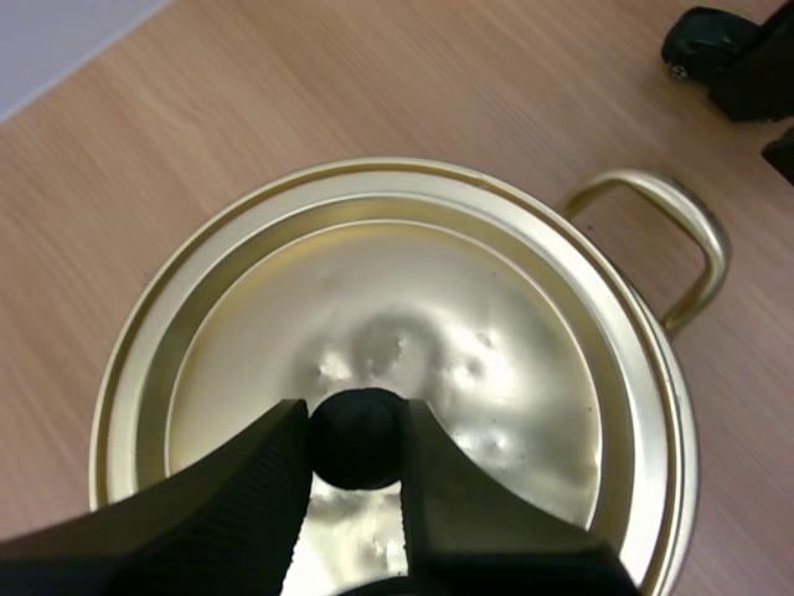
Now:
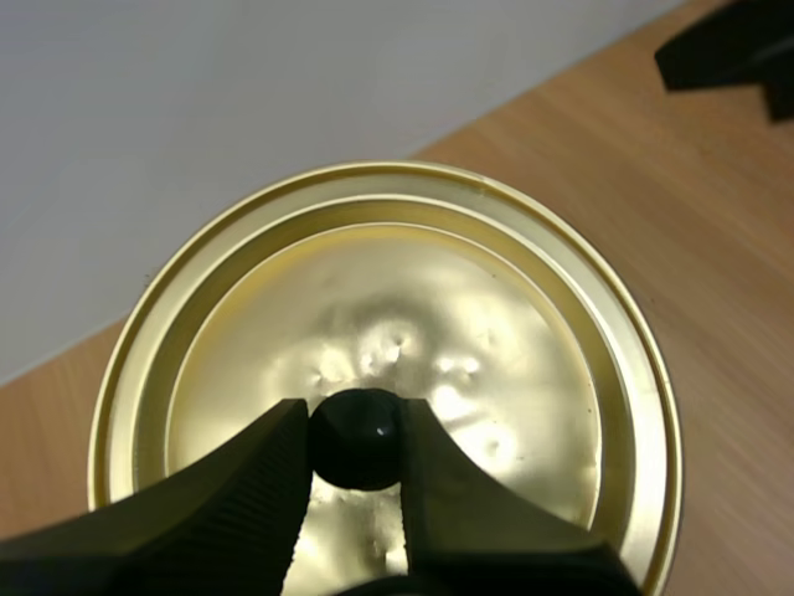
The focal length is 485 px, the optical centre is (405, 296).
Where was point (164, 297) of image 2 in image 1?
moved
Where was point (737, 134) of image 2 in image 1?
out of view
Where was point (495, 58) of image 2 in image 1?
out of view
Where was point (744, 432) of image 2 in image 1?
out of view
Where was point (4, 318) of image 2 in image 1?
out of view
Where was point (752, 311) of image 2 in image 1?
out of view
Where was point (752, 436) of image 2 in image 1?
out of view
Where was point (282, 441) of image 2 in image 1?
on the gripper
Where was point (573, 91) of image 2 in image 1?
out of view
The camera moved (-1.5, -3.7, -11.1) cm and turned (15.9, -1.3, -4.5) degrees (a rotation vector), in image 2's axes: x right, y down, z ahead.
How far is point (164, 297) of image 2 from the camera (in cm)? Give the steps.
Match in image 1: it moved, so can't triangulate
Depth ≈ 16.0 cm
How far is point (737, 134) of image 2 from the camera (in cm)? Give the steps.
Match in image 1: out of view, so can't triangulate
Depth ≈ 45.0 cm
